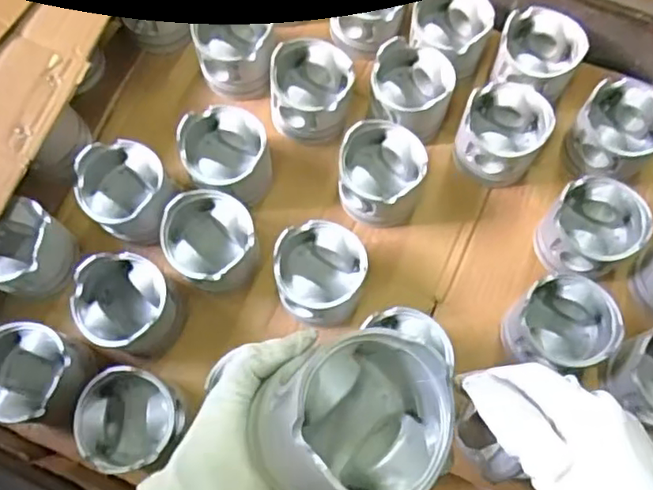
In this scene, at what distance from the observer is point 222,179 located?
63.6 centimetres

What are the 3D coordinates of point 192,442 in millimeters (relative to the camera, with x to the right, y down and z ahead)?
(-78, 116, 361)

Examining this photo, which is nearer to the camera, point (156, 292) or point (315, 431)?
point (315, 431)

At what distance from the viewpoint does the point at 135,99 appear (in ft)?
2.441

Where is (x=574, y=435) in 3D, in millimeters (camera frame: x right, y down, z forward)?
(122, 93, 302)

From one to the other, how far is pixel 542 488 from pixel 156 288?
416 millimetres

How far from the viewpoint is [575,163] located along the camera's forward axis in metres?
0.708

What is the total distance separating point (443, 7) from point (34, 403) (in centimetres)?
61.3

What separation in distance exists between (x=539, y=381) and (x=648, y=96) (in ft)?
1.530

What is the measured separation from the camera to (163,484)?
0.351m

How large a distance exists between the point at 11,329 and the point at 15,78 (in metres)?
0.257

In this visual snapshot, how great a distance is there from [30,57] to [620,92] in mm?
631

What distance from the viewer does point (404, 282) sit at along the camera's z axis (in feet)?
2.229

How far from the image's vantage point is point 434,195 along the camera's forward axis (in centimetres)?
70.8

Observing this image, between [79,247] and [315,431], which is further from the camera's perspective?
[79,247]

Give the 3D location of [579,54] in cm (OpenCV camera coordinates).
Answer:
(28.2, -21.3, 68.8)

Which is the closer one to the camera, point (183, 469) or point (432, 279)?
point (183, 469)

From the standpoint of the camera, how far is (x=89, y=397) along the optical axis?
0.572 metres

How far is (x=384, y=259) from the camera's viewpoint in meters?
0.689

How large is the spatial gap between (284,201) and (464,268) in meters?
0.218

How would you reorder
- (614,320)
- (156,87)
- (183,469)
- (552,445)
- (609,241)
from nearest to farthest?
(552,445) → (183,469) → (614,320) → (609,241) → (156,87)

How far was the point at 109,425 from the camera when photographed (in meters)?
0.601

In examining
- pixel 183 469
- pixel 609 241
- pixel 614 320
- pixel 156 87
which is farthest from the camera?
pixel 156 87
